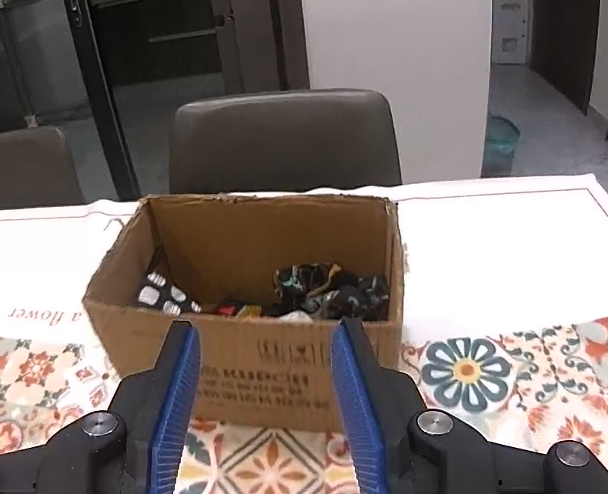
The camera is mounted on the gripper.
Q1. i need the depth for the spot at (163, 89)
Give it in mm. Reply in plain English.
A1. From the viewpoint of this photo, the spot at (163, 89) is 3269 mm away.

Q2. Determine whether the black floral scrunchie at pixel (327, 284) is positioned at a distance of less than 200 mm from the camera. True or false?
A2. false

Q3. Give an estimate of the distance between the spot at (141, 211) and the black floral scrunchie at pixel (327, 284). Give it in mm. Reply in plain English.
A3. The distance separating the spot at (141, 211) and the black floral scrunchie at pixel (327, 284) is roughly 183 mm.

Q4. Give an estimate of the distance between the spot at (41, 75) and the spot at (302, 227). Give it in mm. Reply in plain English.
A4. The real-world distance between the spot at (41, 75) and the spot at (302, 227) is approximately 1591 mm.

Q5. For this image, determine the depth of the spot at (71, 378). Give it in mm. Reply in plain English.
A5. The distance from the camera to the spot at (71, 378) is 452 mm.

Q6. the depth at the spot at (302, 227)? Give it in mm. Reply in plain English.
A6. The camera sees the spot at (302, 227) at a depth of 432 mm.

